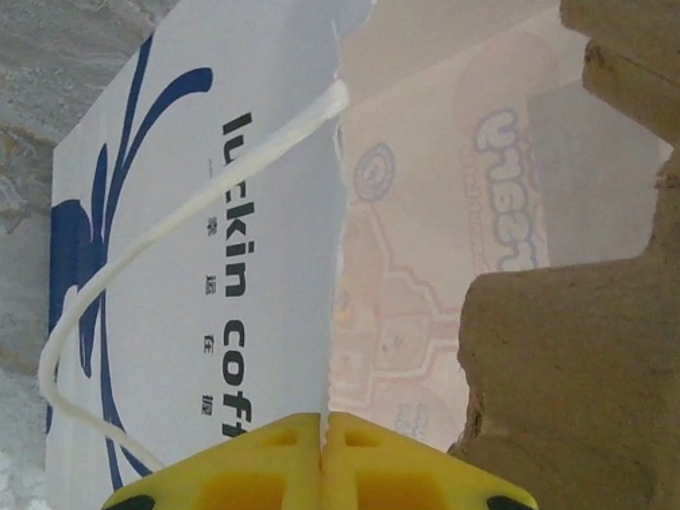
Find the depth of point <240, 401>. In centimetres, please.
about 13 centimeters
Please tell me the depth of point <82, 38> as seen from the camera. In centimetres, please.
about 35 centimeters
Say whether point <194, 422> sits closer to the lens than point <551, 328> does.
no
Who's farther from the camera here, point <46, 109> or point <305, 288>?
point <46, 109>
